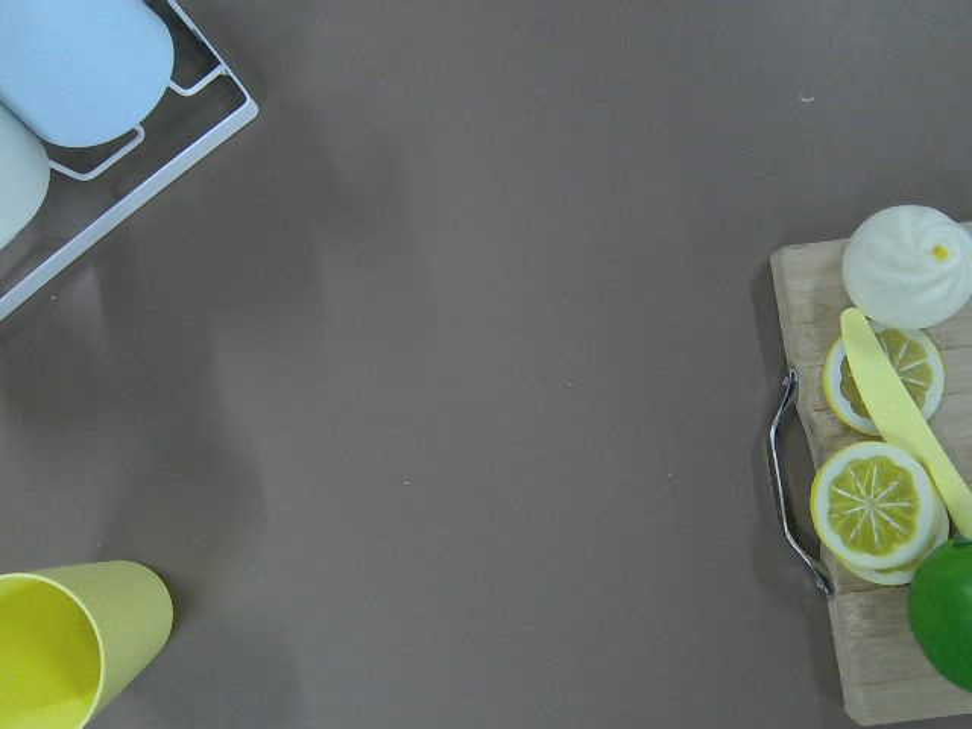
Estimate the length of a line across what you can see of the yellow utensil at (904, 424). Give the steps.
Physical span: about 2.1 cm
Opposite edges: (882, 438), (920, 415)
Apparent span = sqrt((920 - 882)^2 + (438 - 415)^2) = 44 px
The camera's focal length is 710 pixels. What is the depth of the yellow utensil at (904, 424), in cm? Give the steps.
Distance = focal length * physical span / apparent span = 710 * 2.1 / 44 = 33.9 cm
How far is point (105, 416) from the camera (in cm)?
37.9
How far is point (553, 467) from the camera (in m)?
0.367
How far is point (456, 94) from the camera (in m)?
0.385
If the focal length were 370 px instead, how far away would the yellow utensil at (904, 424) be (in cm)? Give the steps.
Distance = focal length * physical span / apparent span = 370 * 2.1 / 44 = 17.7 cm
